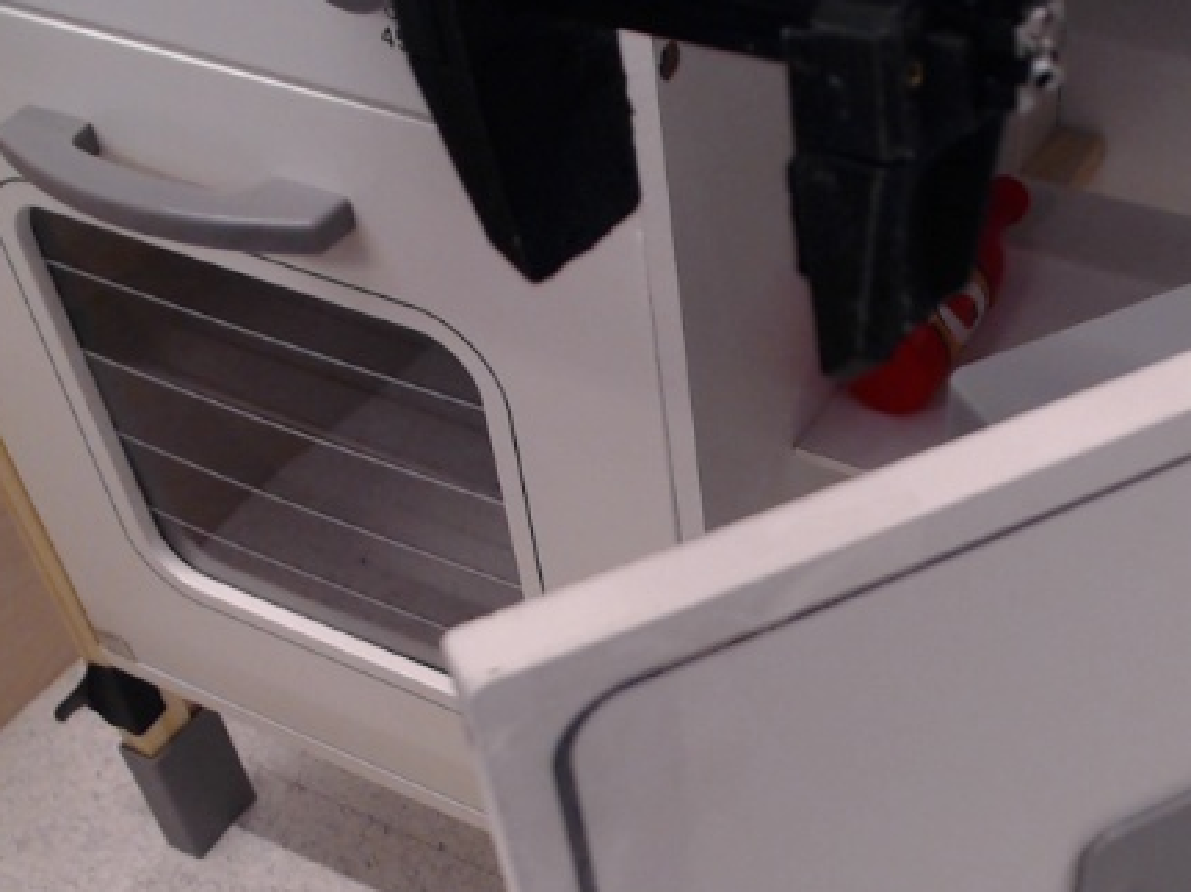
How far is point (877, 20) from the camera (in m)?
0.176
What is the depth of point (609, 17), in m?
0.212
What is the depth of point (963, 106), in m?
0.186
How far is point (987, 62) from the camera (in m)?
0.181
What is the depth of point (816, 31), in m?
0.180
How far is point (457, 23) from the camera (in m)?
0.216
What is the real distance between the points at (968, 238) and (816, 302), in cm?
2.4
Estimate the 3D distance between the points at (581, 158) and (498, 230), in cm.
1.6
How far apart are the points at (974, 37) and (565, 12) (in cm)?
6.3
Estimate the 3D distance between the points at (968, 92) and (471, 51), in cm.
7.3
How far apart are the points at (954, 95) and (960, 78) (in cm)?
0.2
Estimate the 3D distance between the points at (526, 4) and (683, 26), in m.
0.028
